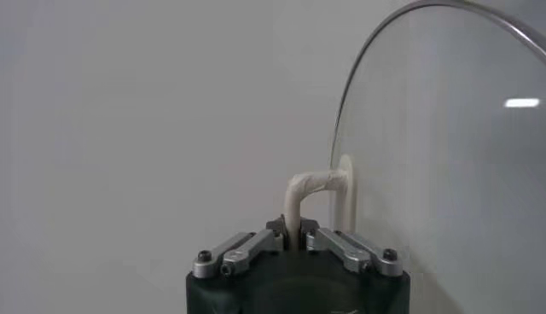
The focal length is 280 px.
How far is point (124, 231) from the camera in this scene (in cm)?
59.1

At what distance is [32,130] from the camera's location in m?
0.584

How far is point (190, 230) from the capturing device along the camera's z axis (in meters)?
0.585

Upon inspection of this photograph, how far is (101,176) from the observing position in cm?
57.8

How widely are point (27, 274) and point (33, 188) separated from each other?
0.194 metres

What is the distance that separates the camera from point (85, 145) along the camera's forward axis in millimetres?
573

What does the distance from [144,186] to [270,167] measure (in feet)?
0.860

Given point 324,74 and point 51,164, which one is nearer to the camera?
point 324,74

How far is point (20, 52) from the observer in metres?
0.566

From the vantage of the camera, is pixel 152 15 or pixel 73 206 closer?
pixel 152 15

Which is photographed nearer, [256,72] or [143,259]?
[256,72]

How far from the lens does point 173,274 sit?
599mm

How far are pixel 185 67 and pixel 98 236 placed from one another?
1.318ft

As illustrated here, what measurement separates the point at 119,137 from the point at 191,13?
0.284 meters

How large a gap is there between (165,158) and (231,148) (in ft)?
0.447

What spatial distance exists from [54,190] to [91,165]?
0.102 meters

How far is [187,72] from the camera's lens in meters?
0.542

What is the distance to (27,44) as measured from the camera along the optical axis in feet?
1.846

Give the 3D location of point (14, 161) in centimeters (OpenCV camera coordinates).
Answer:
(-55.3, 0.8, 59.3)

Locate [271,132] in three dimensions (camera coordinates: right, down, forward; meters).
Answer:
(-0.005, -0.050, 0.549)

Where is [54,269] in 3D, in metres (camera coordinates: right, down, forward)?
(-0.482, 0.243, 0.608)
